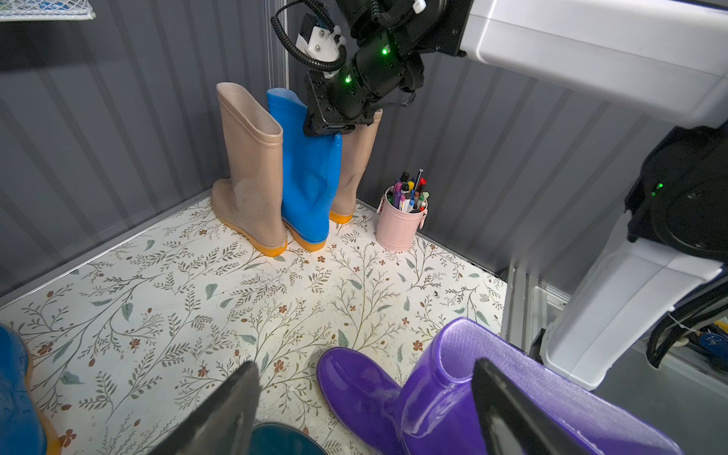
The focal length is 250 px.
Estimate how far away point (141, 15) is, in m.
0.410
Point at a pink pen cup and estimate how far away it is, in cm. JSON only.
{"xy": [398, 226], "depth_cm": 55.3}
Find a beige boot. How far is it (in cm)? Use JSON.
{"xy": [357, 141], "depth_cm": 48.5}
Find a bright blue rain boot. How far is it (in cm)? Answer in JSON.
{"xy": [312, 155], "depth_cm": 43.3}
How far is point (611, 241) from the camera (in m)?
0.262
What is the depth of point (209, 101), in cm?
56.6
